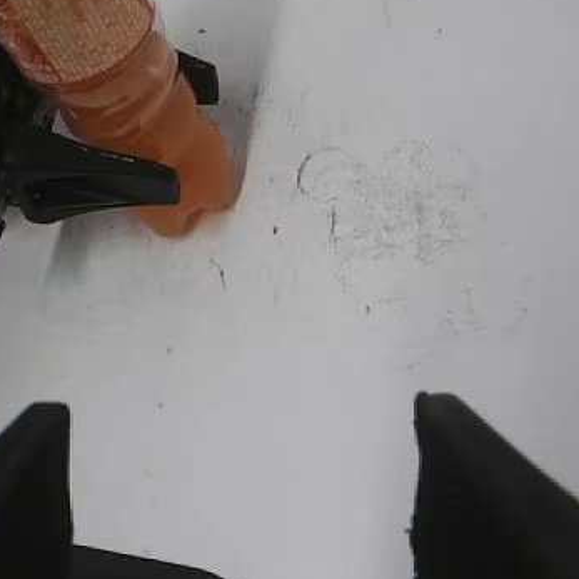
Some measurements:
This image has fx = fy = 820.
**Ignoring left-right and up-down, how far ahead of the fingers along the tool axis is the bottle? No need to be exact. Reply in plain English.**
Still 192 mm.

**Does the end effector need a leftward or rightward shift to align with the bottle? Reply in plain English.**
Hmm, left.

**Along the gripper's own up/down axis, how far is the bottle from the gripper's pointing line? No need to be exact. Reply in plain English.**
You need 32 mm up.

